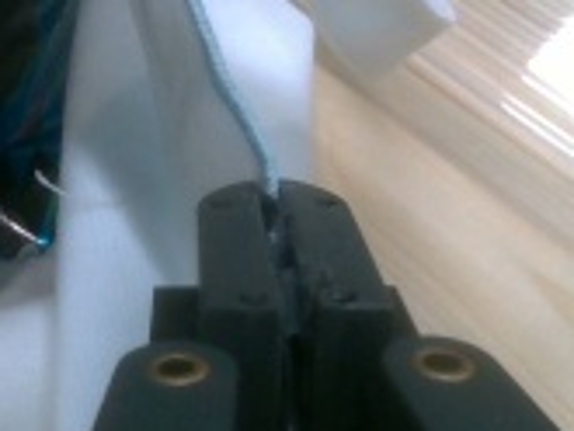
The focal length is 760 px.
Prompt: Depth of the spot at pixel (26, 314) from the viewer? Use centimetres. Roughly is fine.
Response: Somewhere near 17 centimetres.

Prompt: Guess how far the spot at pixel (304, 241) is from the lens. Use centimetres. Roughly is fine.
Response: The spot at pixel (304, 241) sits about 9 centimetres away.

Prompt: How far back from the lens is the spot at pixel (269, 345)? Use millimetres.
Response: Around 79 millimetres.

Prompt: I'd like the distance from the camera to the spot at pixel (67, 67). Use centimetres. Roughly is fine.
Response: It's 17 centimetres away.

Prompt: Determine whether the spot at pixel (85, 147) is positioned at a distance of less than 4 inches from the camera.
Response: Nope

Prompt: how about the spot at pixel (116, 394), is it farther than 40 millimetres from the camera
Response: Yep

